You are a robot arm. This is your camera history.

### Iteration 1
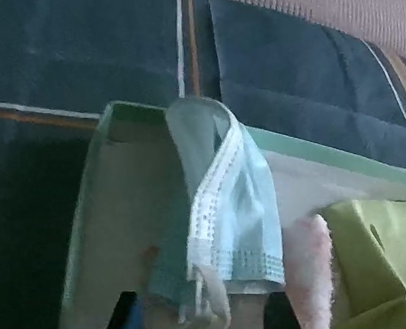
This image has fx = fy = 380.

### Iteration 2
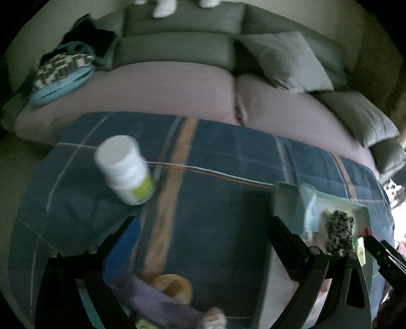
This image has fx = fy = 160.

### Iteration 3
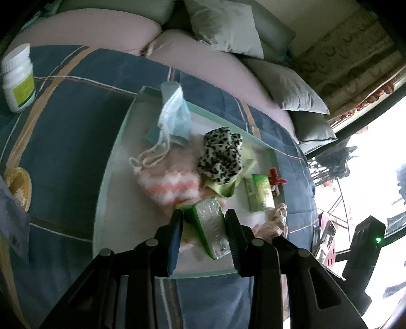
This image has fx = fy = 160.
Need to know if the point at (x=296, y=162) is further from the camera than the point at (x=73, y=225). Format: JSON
{"value": true}
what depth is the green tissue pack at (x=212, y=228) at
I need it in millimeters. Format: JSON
{"value_mm": 106}
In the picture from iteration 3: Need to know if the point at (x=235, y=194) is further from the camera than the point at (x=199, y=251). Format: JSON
{"value": true}
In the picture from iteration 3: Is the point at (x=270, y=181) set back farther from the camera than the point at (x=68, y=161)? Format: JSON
{"value": true}
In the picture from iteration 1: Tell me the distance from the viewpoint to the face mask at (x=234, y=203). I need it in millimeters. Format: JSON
{"value_mm": 149}
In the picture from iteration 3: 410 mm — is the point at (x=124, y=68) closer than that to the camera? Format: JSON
{"value": true}
